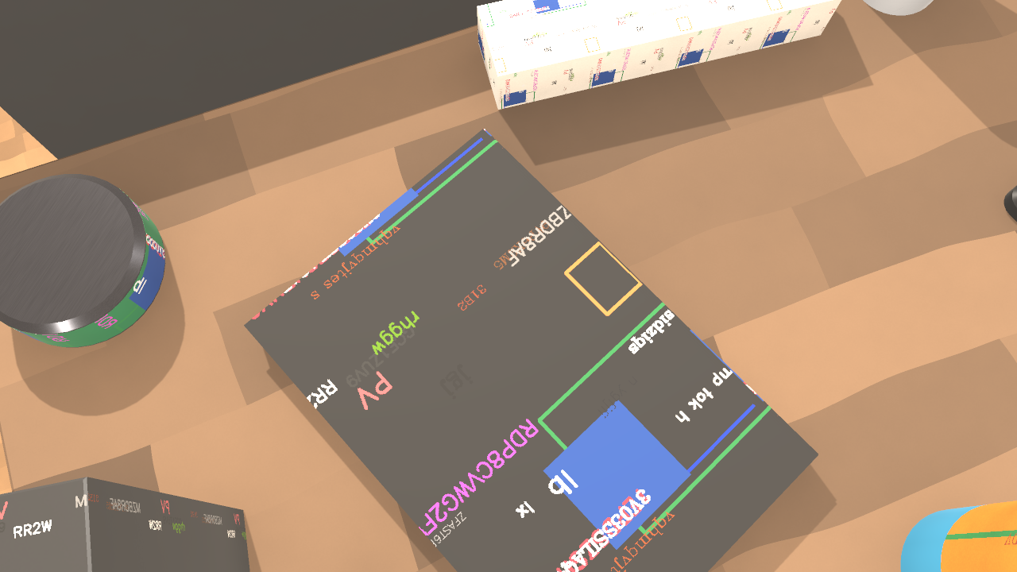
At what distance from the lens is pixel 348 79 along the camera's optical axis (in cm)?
49.4

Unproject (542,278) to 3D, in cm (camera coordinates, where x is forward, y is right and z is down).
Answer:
(43.8, 1.7, -0.4)

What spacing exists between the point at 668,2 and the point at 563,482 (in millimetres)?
263

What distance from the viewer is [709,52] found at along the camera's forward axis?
0.490 metres

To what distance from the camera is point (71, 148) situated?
684mm

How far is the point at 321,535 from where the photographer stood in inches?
16.39

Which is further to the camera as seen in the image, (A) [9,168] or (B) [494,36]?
(A) [9,168]

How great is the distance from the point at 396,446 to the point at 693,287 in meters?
0.175

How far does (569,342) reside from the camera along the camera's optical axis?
42.7 centimetres

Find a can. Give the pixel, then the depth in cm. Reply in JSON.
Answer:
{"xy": [76, 260], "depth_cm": 42.1}

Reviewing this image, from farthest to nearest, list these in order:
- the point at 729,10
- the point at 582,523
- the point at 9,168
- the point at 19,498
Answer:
1. the point at 9,168
2. the point at 729,10
3. the point at 582,523
4. the point at 19,498

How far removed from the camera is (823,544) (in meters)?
0.417

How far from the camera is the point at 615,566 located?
39.5cm

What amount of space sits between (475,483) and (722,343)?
0.485ft

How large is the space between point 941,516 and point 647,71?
0.907ft

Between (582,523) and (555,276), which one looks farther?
(555,276)

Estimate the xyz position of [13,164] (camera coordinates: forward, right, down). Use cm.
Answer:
(126.7, -73.1, -18.0)

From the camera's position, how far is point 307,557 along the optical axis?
0.413 meters
